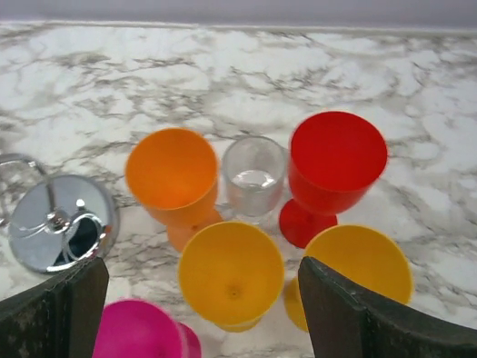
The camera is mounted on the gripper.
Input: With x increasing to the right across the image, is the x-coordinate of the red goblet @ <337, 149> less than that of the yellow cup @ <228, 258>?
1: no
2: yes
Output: 1: no
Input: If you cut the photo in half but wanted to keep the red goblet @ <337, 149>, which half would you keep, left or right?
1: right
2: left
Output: 1: right
